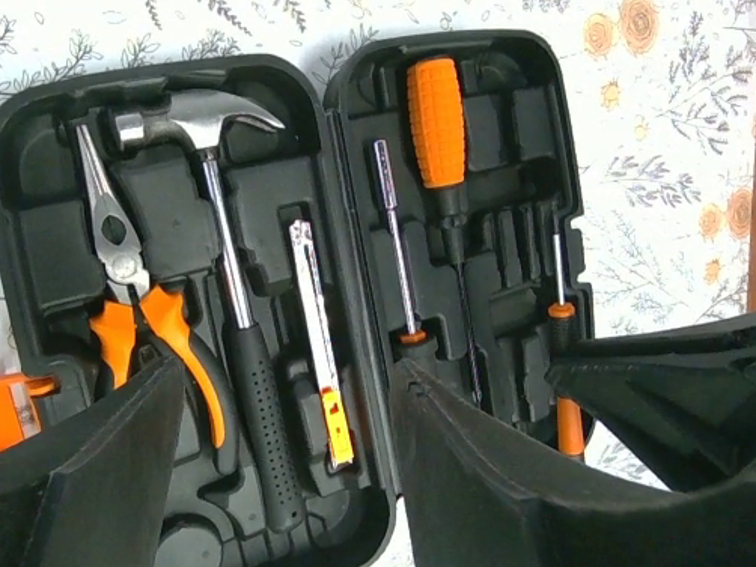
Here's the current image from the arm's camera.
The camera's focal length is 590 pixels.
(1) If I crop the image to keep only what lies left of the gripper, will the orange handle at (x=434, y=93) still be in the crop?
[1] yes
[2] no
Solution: 2
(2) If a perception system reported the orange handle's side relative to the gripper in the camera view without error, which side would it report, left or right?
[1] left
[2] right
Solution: 2
